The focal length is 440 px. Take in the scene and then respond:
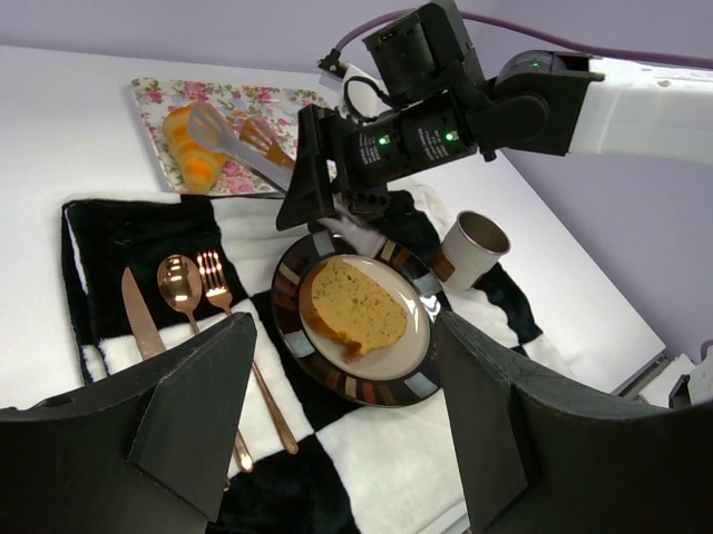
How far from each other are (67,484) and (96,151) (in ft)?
1.690

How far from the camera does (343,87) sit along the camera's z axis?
0.407 metres

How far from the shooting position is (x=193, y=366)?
0.095 m

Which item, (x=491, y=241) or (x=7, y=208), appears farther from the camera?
(x=491, y=241)

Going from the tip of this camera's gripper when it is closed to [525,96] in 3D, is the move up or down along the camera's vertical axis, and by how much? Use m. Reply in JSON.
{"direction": "up", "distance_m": 0.139}

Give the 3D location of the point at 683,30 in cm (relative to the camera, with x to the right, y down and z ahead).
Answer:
(49.3, -37.0, 65.8)

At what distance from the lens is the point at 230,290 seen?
0.437 m

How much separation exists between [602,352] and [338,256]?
1.431 ft

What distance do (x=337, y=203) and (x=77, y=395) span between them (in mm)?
365

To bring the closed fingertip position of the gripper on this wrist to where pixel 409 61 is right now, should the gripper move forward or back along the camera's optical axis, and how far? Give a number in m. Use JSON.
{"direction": "forward", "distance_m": 0.177}

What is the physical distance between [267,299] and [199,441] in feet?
1.145

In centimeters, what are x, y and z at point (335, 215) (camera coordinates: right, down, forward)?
(-2.5, -6.1, 45.8)

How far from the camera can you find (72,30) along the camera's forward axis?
1.786 feet

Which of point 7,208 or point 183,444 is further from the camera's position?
point 7,208

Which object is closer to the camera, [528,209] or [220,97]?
[220,97]

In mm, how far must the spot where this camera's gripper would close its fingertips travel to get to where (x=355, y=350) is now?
294

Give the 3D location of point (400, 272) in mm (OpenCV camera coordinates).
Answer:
(50, -2, 539)

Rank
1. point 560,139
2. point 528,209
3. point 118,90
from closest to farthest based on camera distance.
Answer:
point 560,139, point 118,90, point 528,209

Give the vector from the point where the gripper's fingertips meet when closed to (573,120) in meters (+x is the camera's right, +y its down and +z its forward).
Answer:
(0.156, -0.124, 0.155)

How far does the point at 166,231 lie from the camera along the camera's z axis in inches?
17.25

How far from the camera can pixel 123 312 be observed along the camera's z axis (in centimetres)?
37.5

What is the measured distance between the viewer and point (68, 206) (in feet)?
1.329

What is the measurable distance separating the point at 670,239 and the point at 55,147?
89.1 centimetres

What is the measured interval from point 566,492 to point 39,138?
1.868ft

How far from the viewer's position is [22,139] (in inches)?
17.65

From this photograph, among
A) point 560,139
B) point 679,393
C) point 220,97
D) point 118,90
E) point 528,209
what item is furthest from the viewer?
point 528,209

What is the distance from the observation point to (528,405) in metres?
0.069
